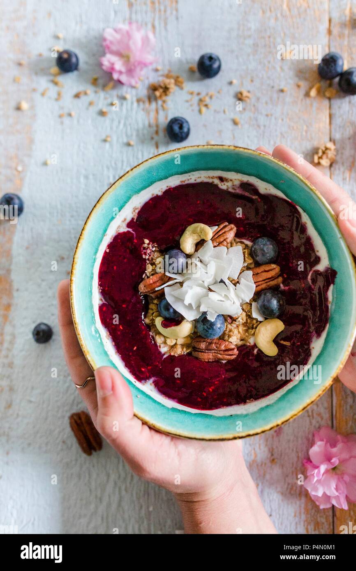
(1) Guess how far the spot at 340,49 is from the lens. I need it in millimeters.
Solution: 524
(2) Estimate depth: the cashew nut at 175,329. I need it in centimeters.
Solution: 45.7
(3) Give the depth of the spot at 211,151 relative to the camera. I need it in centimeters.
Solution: 45.0
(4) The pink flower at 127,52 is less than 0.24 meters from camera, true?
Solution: nope
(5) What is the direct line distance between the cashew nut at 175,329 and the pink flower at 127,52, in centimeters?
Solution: 20.0
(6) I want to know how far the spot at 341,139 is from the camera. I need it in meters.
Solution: 0.521
